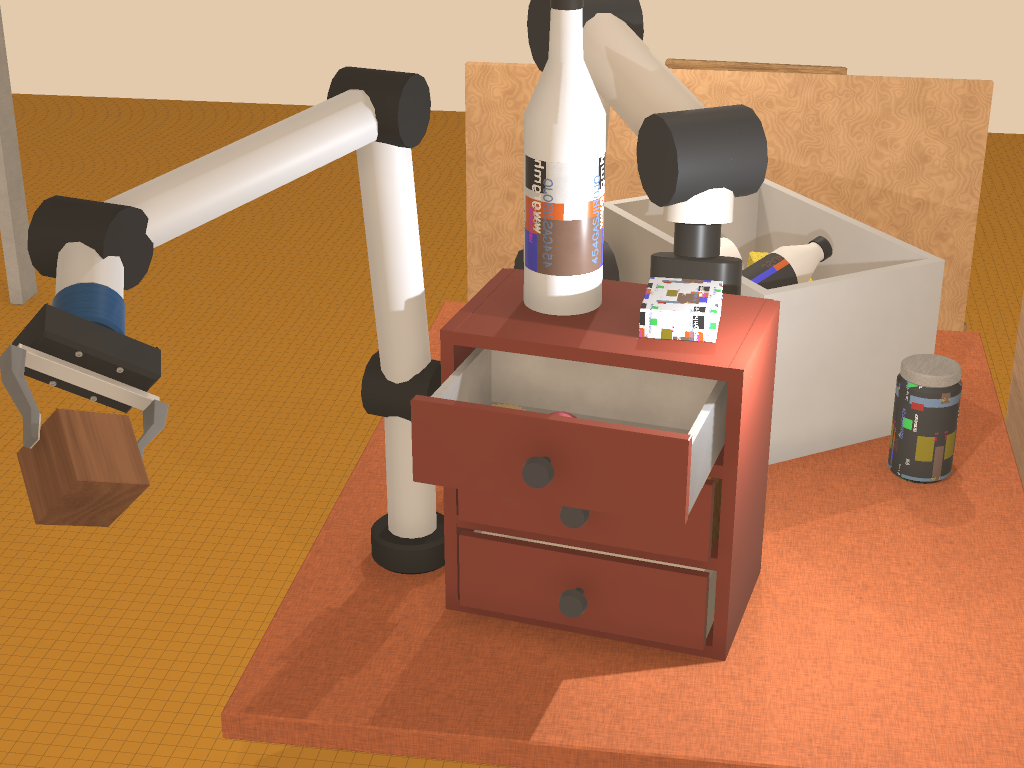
**Question:** Which sits closer to the camera, the cube at (x=83, y=469) or the surface at (x=989, y=241), in this frame?
**Answer:** the cube at (x=83, y=469)

**Question:** Answer this for the image: the jar at (x=925, y=418) closer to the camera than the bottle at (x=564, y=176)?
**Answer:** nope

**Question:** What depth does the camera see the box at (x=681, y=309) at? Measure in meters.
**Answer:** about 1.46 m

